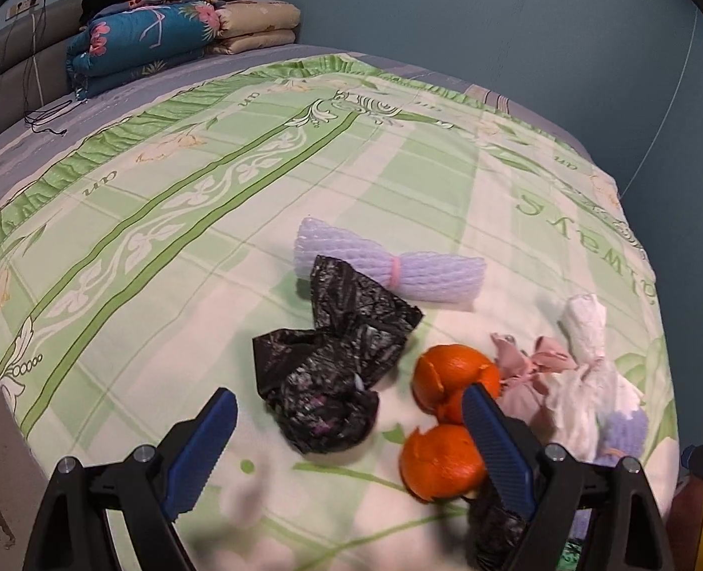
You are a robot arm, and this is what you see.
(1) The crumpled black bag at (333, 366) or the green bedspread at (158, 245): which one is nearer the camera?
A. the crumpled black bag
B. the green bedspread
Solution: A.
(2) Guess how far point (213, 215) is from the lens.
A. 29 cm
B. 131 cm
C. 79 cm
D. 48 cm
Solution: A.
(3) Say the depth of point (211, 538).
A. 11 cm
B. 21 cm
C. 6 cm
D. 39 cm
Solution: A.
